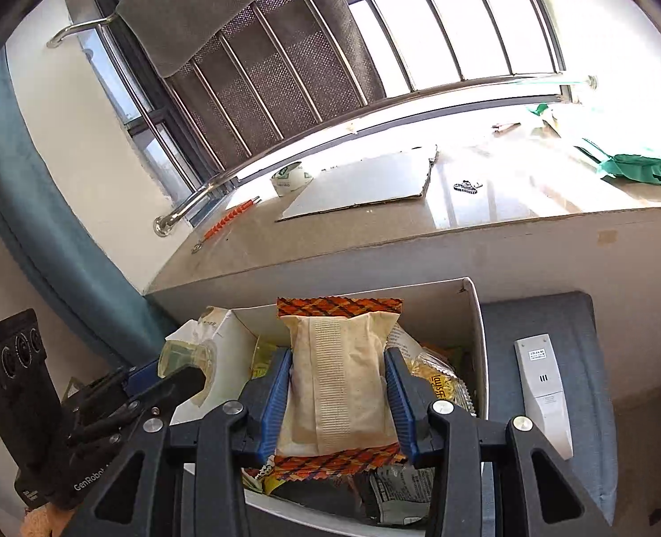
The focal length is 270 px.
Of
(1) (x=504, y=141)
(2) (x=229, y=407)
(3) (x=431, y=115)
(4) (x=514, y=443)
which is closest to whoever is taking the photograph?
(4) (x=514, y=443)

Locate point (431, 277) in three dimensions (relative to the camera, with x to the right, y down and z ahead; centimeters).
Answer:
(12.0, 1.0, 31.1)

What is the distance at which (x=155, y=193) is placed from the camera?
0.708 metres

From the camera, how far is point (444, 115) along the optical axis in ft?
2.045

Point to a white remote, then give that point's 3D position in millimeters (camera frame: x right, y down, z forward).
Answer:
(543, 383), at (210, 109, 191)

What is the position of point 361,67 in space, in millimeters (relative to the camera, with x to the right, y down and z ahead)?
(73, -491, 532)

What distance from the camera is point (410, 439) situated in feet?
0.212

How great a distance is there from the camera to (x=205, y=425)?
6.3cm

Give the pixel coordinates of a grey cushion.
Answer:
(590, 334)

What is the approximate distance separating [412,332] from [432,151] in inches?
13.62

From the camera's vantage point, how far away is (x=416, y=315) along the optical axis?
0.253 m

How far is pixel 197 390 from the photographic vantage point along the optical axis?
0.461 feet

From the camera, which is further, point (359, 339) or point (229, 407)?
point (359, 339)

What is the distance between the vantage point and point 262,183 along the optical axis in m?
0.822

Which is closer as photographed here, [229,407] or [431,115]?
[229,407]

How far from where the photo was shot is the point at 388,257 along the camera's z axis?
31.5cm

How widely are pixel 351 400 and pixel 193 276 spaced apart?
50.3 cm

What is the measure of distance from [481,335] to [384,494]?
134mm

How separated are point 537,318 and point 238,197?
85.0 centimetres
